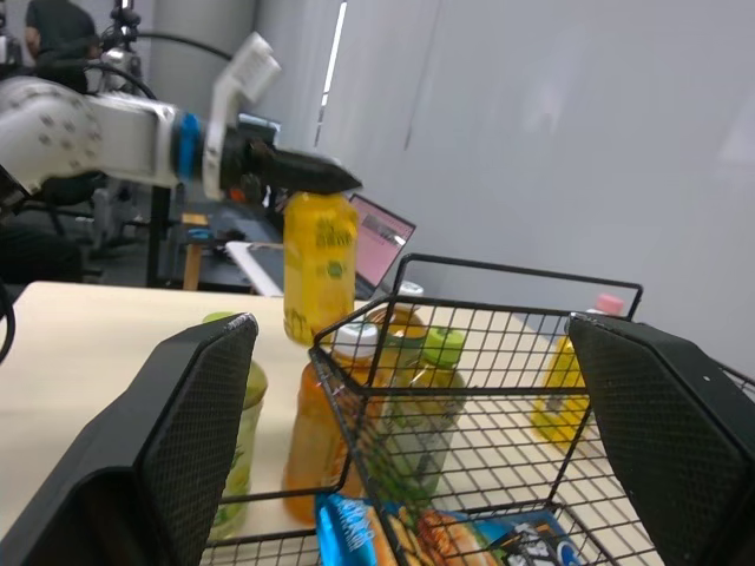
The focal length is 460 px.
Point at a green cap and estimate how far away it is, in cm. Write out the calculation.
Pixel: (444, 342)
Endpoints: (424, 342), (461, 351)
Span in the image = sqrt((461 - 424)**2 + (351 - 342)**2) = 38 px
Physical span ~ 2.8 cm
Distance = focal length * physical span / span in the image = 460 * 2.8 / 38 = 33.9 cm
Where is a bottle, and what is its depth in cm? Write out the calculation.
Pixel: (321, 229)
Endpoints: (284, 267), (354, 271)
Span in the image = sqrt((354 - 284)**2 + (271 - 267)**2) = 70 px
Physical span ~ 5.1 cm
Distance = focal length * physical span / span in the image = 460 * 5.1 / 70 = 33.5 cm
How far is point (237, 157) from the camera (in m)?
0.34
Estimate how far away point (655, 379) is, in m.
0.07
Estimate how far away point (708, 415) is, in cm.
6.2
